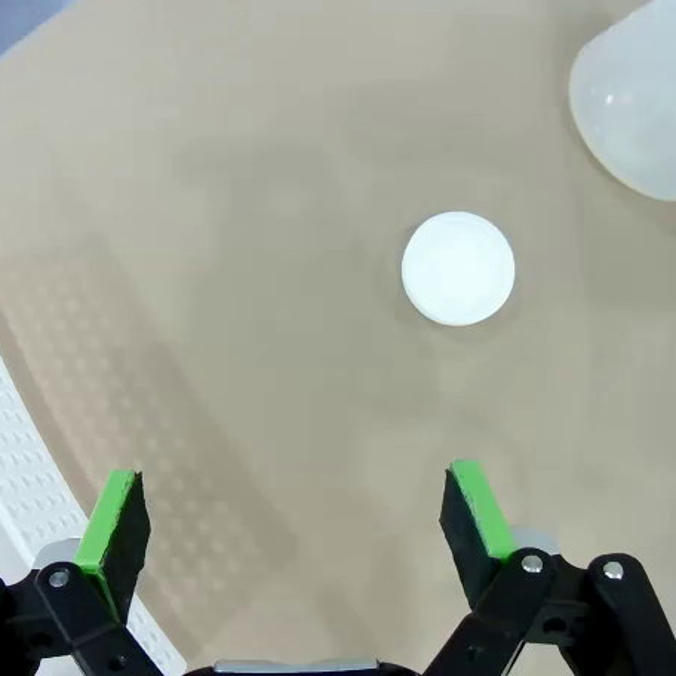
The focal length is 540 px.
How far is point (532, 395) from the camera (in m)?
0.24
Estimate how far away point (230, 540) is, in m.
0.24
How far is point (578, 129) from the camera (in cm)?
25.0
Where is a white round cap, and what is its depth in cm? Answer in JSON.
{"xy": [458, 257], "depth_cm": 23.9}
